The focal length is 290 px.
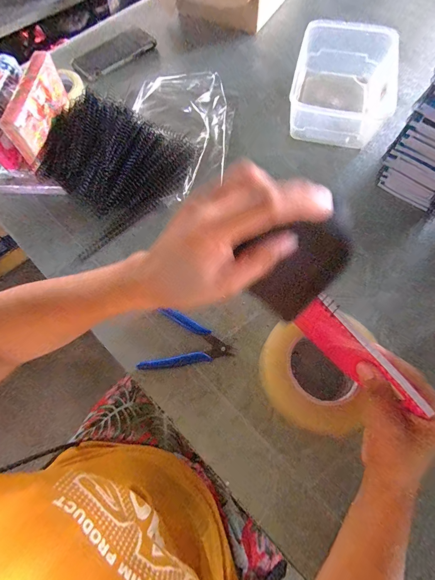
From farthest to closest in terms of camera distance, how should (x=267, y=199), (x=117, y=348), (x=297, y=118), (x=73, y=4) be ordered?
1. (x=73, y=4)
2. (x=297, y=118)
3. (x=117, y=348)
4. (x=267, y=199)

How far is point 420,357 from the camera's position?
1.196 feet

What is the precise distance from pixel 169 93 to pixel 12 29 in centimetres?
87.3

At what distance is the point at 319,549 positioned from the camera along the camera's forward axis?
28.4cm

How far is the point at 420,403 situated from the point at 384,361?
0.038 metres

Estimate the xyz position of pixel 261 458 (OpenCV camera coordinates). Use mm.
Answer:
(49, 190, 327)

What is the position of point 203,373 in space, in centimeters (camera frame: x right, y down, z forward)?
(-1.7, 10.3, 36.0)

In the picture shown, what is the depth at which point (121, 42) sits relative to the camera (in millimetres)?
626

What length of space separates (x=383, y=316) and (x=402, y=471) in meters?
0.199

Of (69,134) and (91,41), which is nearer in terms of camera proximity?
(69,134)

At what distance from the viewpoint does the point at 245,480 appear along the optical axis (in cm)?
32.1

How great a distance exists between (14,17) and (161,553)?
1.470 metres

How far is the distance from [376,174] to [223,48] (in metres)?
0.442

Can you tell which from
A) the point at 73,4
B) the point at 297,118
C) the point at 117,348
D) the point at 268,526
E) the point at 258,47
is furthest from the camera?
the point at 73,4

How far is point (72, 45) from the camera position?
0.641 meters

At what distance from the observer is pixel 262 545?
0.416 meters

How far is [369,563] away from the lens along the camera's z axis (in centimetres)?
24.0

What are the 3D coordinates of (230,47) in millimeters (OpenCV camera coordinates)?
(28, -523, 623)

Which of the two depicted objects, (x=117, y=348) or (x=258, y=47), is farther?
(x=258, y=47)

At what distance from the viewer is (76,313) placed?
0.244 m

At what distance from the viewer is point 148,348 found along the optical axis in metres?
0.379

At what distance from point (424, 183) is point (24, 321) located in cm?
52.4

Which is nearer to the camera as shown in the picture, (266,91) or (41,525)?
(41,525)
